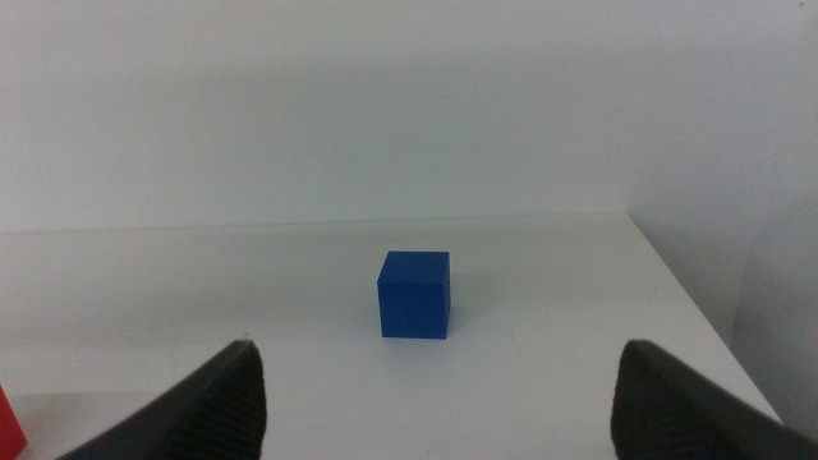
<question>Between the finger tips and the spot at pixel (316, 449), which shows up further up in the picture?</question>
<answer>the finger tips</answer>
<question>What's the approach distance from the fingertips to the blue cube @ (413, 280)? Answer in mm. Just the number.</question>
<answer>284</answer>
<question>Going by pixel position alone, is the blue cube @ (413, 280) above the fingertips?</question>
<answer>yes</answer>
